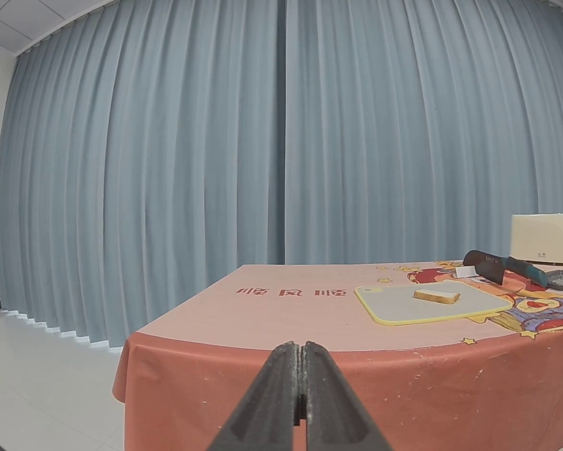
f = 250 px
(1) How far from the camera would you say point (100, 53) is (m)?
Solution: It's 1.483m away.
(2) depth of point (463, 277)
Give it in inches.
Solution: 20.6in.
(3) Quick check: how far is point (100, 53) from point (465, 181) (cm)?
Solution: About 271.5cm.
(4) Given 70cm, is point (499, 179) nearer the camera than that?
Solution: No.
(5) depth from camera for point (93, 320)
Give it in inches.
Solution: Point (93, 320) sits about 56.6in away.
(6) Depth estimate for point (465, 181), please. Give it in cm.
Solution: Roughly 115.3cm from the viewpoint.
